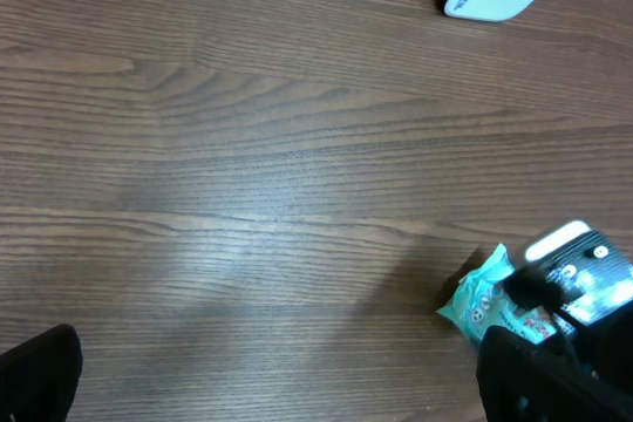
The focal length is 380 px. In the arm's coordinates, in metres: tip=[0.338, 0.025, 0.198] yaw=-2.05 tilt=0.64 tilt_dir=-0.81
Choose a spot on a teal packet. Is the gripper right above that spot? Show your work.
Teal packet: at (478, 308)
Where the gripper would land: (208, 294)
Error right in the picture ≈ 0.225 m
Error up in the picture ≈ -0.013 m
Picture right, in the arm's axes = (cos(yaw), sin(yaw)) = (cos(-2.05), sin(-2.05)) = (-0.461, -0.887)
Picture up, in the arm's axes = (-sin(yaw), cos(yaw)) = (0.887, -0.461)
Move = error right × picture right + error up × picture up = 0.225 × (-0.461, -0.887) + (-0.013) × (0.887, -0.461) = (-0.115, -0.194) m
Target = tip + move = (0.338, 0.025) + (-0.115, -0.194) = (0.223, -0.169) m
Distance to move = √((-0.115)² + (-0.194)²) = 0.226 m
Lined up (within 0.02 m)? 0.226 ≥ 0.02, so no
